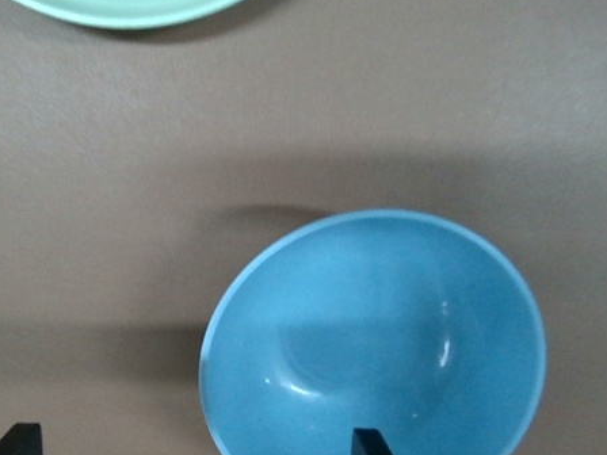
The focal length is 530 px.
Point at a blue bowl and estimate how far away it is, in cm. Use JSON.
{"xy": [386, 320], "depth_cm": 25.4}
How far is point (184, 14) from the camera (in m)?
0.199
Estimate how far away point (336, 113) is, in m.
0.235
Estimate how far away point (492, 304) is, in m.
0.218
